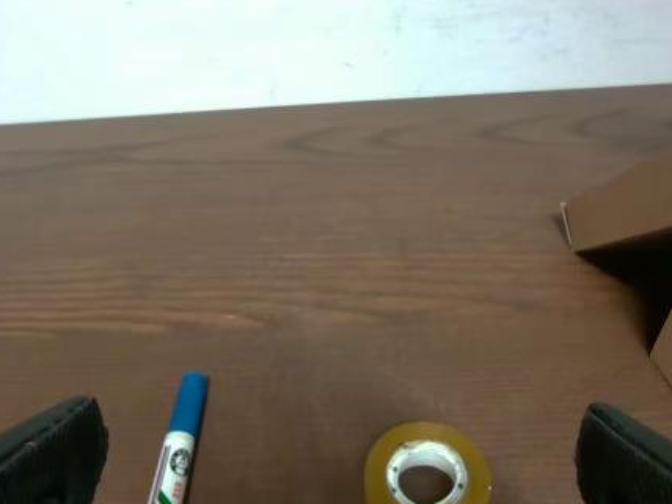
Depth check: which is nearer the camera, the spot at (36,19) or the spot at (319,236)? spot at (319,236)
what is distance of the spot at (184,316) to the camera
Report lengths in millimeters. 342
Please tell me whether the spot at (664,368) or the spot at (438,233) is farther from the camera. spot at (438,233)
